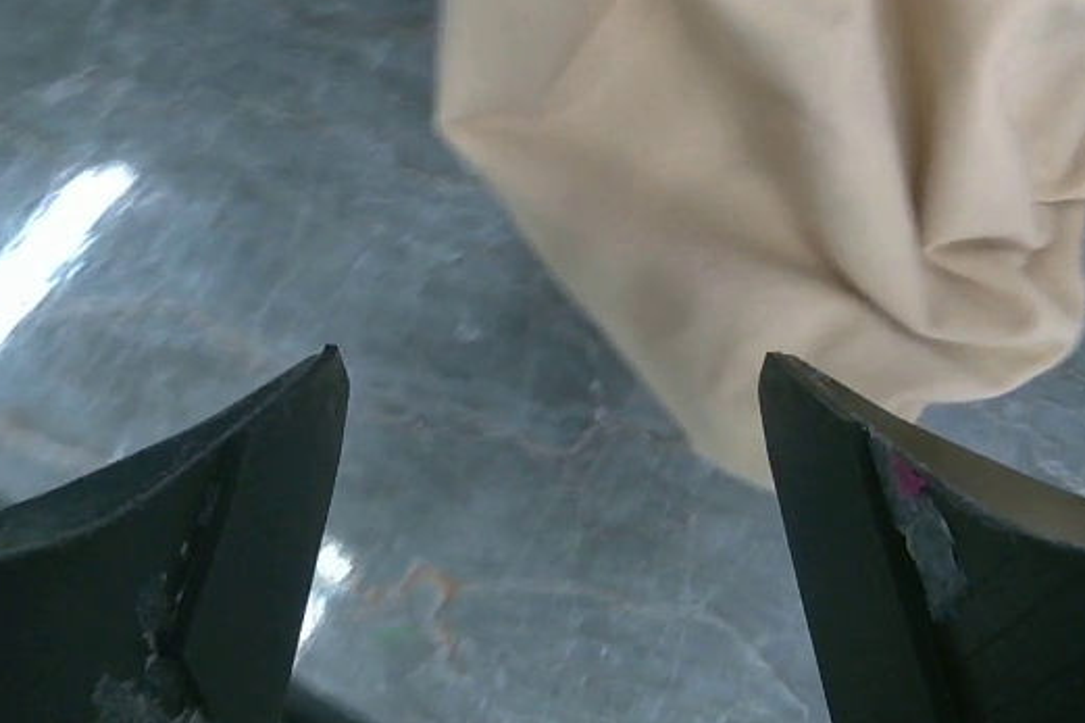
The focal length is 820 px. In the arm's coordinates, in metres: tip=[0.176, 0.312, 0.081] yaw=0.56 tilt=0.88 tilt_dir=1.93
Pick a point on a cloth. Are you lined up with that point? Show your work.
Cloth: at (809, 36)
Where the gripper would land if it went straight down: (494, 338)
Gap right in the picture ≈ 0.041 m
Gap up in the picture ≈ 0.060 m
Picture right, in the arm's axes = (cos(yaw), sin(yaw)) = (cos(0.56), sin(0.56)) = (0.847, 0.531)
Picture up, in the arm's axes = (-sin(yaw), cos(yaw)) = (-0.531, 0.847)
Move = gap right × picture right + gap up × picture up = 0.041 × (0.847, 0.531) + 0.060 × (-0.531, 0.847) = (0.003, 0.073) m
Target = tip + move = (0.176, 0.312) + (0.003, 0.073) = (0.179, 0.385) m
Length of the move = √(0.003² + 0.073²) = 0.073 m
Lined up (within 0.02 m)? 0.073 ≥ 0.02, so no
